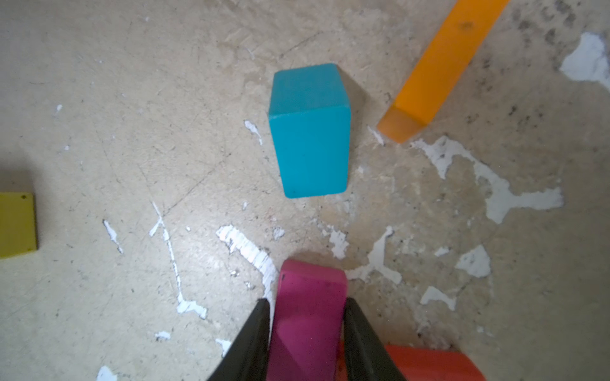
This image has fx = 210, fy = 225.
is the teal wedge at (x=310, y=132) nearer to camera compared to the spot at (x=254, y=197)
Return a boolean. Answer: True
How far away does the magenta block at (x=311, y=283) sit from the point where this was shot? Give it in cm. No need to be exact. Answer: 9 cm
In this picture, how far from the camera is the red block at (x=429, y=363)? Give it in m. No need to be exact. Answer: 0.09 m
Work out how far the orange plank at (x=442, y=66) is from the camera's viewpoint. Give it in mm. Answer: 72 mm
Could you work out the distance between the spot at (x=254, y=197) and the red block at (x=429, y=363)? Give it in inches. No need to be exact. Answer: 4 in
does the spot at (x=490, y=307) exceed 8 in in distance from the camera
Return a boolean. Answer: False
